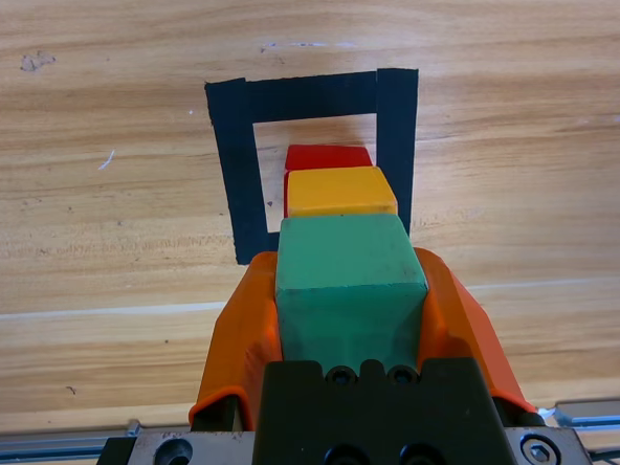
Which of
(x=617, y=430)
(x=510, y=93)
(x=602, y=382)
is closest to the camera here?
(x=510, y=93)

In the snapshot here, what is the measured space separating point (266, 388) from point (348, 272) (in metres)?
0.045

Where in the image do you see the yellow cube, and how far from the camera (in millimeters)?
[340, 192], 153 millimeters

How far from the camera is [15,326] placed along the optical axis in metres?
0.270

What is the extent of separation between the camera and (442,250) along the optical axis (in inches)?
9.57

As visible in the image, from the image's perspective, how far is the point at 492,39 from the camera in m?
0.190

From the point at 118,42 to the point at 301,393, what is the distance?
0.614ft

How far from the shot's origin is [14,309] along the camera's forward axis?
26.3 cm

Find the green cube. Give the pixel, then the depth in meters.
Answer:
(347, 292), 0.109 meters

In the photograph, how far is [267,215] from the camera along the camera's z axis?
9.15 inches

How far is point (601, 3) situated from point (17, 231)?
1.052 feet

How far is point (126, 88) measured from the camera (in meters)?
0.201

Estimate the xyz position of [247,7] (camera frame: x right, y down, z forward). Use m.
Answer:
(-0.028, -0.100, 0.185)

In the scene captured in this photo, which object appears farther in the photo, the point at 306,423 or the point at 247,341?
the point at 247,341

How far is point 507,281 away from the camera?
253 millimetres

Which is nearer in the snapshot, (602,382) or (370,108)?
(370,108)

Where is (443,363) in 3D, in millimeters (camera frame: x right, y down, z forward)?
(26, 25, 78)

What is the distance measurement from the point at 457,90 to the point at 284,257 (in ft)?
0.449

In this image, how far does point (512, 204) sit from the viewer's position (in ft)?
0.752
